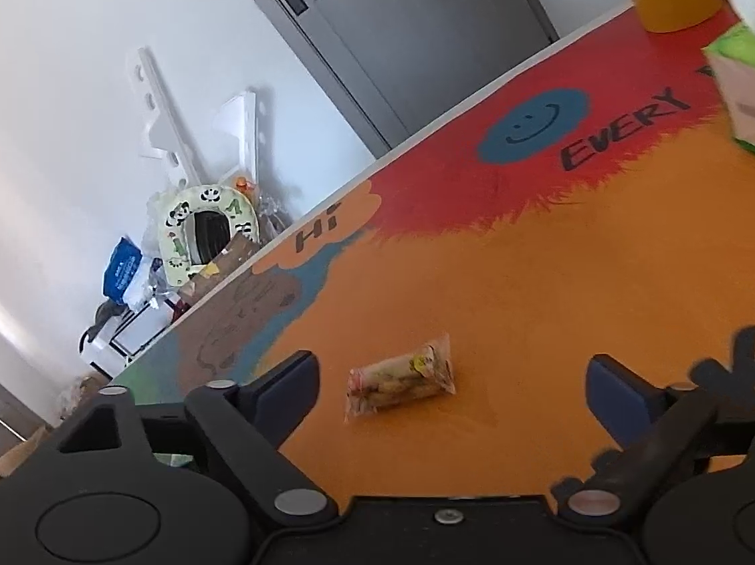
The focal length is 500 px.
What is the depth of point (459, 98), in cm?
180.2
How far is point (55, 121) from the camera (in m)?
1.432
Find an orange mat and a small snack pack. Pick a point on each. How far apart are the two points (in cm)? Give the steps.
Orange mat: at (569, 267), depth ≈ 23.0 cm
Small snack pack: at (400, 379), depth ≈ 21.5 cm
Offset in the image plane ≈ 9.2 cm
Depth offset = 23.0 - 21.5 = 1.5 cm
Straight-line distance = √(offset in the image plane² + depth offset²) = √(9.2² + 1.5²) = 9.3 cm
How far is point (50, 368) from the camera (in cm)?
190.4
